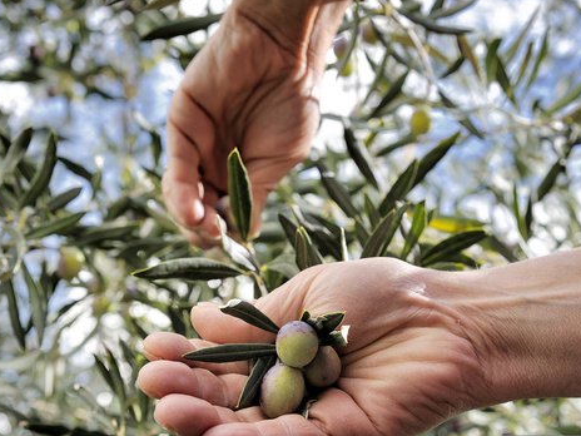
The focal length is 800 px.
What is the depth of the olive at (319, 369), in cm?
39.9
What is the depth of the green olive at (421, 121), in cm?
69.8
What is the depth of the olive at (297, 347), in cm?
37.8
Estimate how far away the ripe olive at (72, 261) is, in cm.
63.0
